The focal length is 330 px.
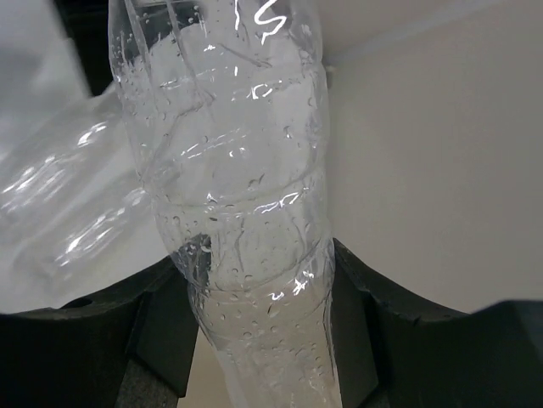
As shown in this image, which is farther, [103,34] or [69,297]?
[69,297]

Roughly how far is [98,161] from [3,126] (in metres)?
0.098

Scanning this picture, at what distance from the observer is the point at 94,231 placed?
1.316 feet

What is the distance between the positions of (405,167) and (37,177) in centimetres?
63.6

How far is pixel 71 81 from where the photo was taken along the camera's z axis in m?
0.398

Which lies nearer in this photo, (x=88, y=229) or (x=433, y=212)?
(x=88, y=229)

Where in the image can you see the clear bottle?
[238,212]

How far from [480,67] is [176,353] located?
795 millimetres

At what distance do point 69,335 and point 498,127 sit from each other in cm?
73.5

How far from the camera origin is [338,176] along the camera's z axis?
2.643ft

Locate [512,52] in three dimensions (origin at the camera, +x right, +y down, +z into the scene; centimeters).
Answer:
(46.0, -29.3, 64.8)

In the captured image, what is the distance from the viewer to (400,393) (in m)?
0.063

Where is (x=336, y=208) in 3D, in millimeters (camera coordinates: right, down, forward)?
(133, 17, 778)

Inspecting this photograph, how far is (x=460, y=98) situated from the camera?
682mm

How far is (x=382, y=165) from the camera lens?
0.742 metres

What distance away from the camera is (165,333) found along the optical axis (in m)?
0.093

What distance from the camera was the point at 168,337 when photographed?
0.313 ft

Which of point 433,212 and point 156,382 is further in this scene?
point 433,212
